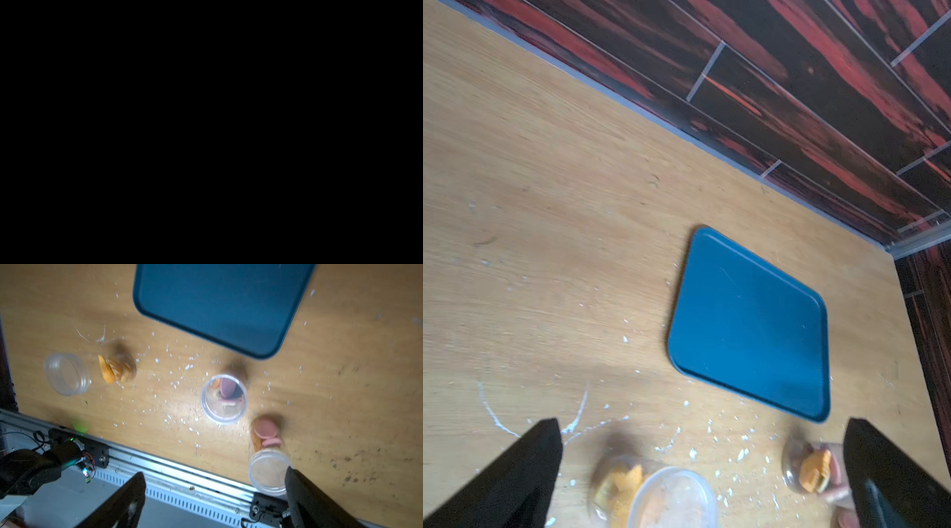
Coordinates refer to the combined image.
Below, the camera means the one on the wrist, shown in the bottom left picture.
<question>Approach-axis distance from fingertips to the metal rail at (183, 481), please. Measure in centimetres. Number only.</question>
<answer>19.2</answer>
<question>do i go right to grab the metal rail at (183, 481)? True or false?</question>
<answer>false</answer>
